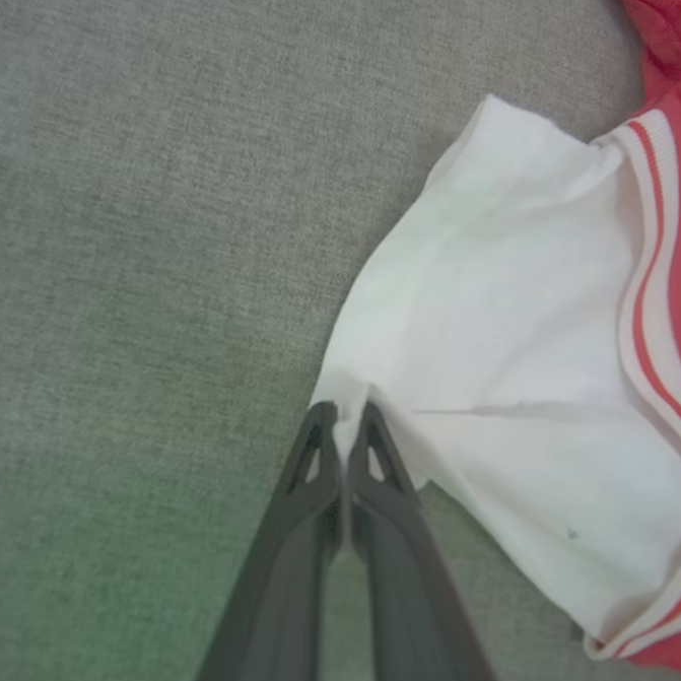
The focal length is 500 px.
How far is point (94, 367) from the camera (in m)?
0.108
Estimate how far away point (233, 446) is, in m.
0.111
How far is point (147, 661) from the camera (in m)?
0.104
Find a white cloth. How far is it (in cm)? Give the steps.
Position in the image: (473, 335)
Endpoints: (389, 235), (668, 437)
Apparent span = sqrt((668 - 389)^2 + (437 - 235)^2) = 344 px
Physical span ≈ 8.9 cm
Distance from the camera = focal length * physical span / apparent span = 500 * 8.9 / 344 = 12.9 cm
